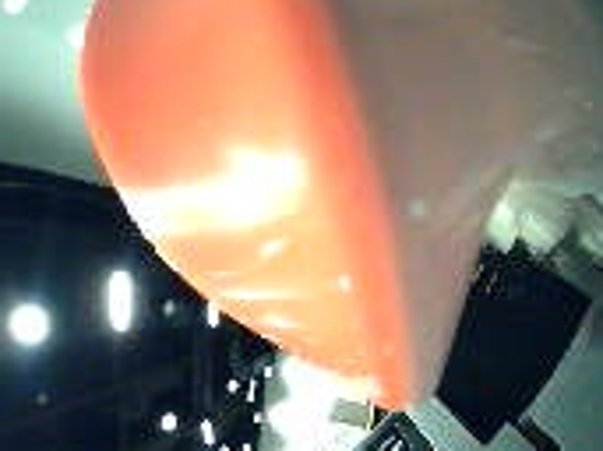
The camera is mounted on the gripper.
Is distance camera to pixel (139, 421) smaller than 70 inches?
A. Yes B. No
B.

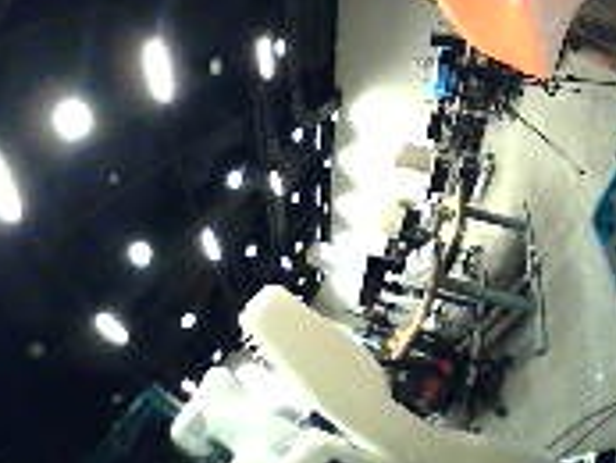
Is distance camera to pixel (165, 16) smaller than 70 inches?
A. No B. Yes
A.

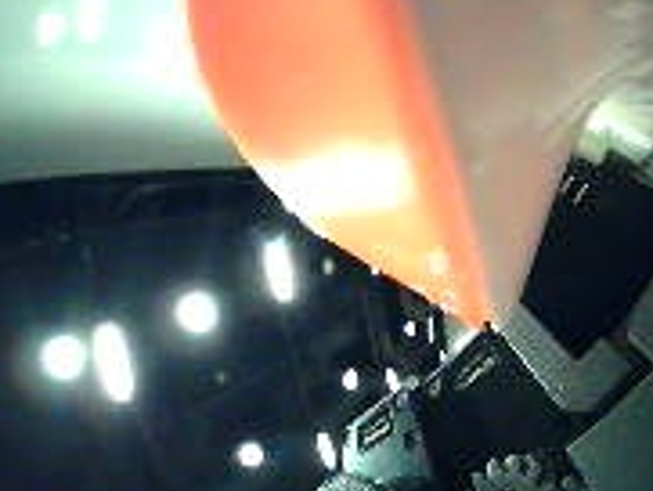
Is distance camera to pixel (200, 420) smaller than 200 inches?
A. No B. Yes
B.

